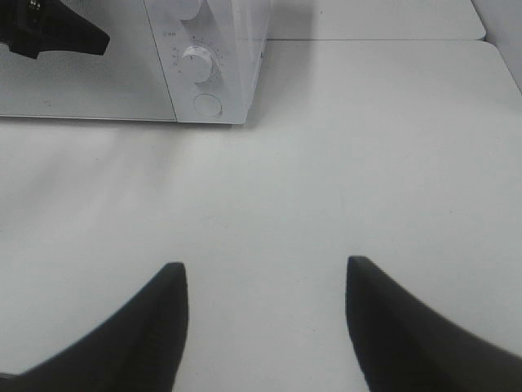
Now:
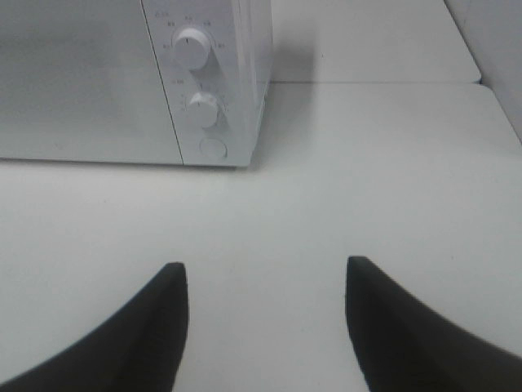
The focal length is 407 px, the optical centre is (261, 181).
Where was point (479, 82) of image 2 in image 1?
[484, 39]
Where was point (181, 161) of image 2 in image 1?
[174, 119]
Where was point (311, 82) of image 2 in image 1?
[310, 40]
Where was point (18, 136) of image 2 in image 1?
[6, 92]
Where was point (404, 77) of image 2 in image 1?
[406, 33]
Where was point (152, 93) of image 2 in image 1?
[142, 46]
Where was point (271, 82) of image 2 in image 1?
[268, 39]
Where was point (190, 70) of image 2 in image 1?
[182, 21]
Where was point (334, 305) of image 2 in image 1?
[329, 262]
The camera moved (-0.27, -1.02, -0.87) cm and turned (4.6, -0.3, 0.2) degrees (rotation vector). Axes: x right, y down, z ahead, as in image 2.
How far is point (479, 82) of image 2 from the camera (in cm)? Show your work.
Same point in image 1: (484, 39)
Lens distortion: small
Corrected for the turn = (484, 39) rotated by (-4.6, 0.3, -0.2) degrees = (481, 74)
Parallax in y = 74 - 82 = -8 px, too small to triangulate
Depth by eye ≈ 70.4 cm
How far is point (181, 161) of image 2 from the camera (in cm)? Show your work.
Same point in image 1: (174, 119)
Lens distortion: small
Corrected for the turn = (174, 119) rotated by (-4.6, 0.3, -0.2) degrees = (177, 152)
Parallax in y = 152 - 161 = -9 px, too small to triangulate
Depth by eye ≈ 53.8 cm
